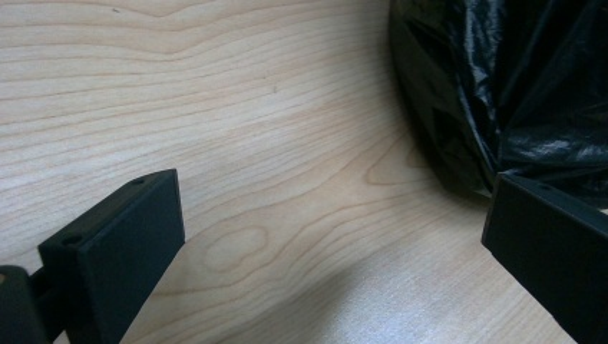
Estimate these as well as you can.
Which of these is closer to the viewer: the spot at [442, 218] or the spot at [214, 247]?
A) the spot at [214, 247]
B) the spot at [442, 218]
A)
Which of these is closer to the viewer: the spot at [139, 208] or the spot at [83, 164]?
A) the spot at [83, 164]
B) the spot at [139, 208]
B)
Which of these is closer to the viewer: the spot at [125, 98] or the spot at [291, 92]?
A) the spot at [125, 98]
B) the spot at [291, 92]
A)
